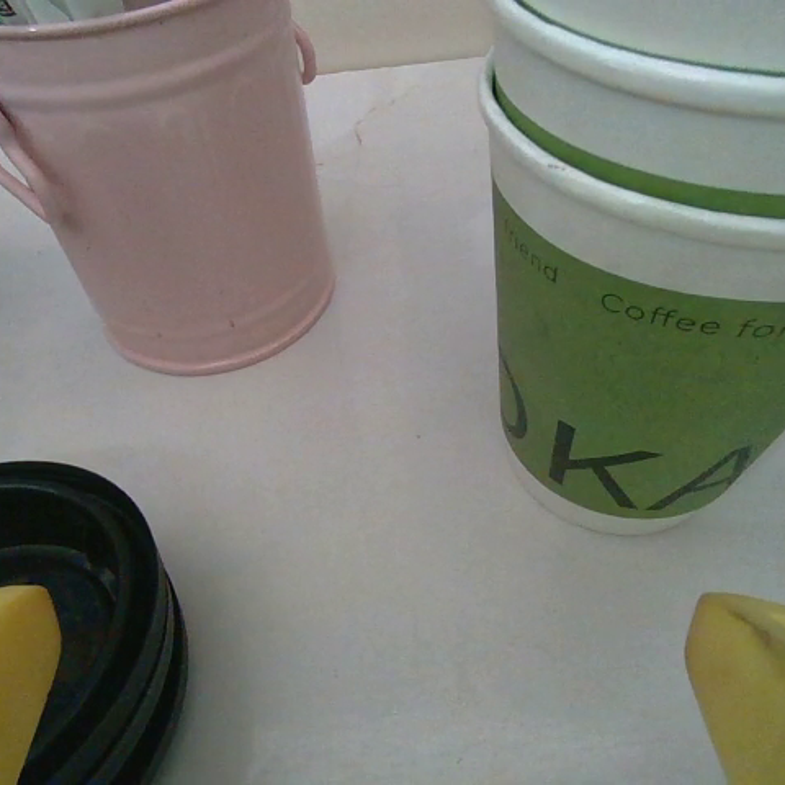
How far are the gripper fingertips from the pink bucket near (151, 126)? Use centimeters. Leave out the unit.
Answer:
13
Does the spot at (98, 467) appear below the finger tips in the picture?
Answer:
no
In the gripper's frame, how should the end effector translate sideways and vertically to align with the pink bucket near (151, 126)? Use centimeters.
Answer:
5 to the left; 6 up
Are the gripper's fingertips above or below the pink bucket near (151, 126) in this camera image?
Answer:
below
